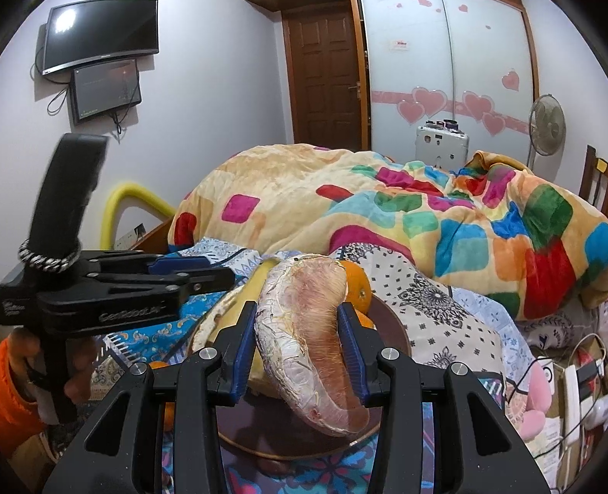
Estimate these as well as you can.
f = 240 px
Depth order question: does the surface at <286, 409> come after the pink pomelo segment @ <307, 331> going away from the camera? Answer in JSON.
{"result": true}
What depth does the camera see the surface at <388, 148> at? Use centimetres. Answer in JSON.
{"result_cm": 173}
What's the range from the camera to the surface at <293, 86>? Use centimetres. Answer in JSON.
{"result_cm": 222}
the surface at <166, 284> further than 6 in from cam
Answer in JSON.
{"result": false}
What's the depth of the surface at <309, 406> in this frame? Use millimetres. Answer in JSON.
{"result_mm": 80}
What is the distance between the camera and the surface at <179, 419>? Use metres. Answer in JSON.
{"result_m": 0.04}
